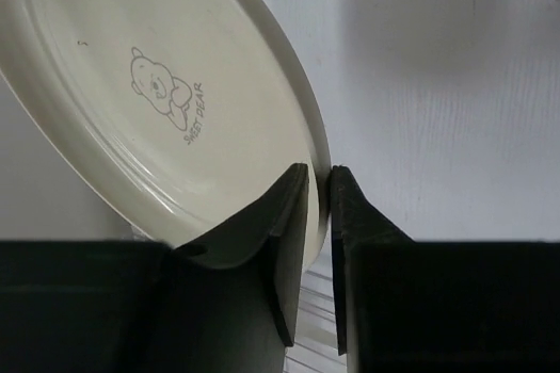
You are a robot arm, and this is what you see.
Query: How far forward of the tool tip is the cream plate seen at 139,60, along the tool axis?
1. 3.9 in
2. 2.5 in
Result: 2. 2.5 in
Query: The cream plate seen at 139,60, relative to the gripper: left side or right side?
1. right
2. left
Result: 2. left
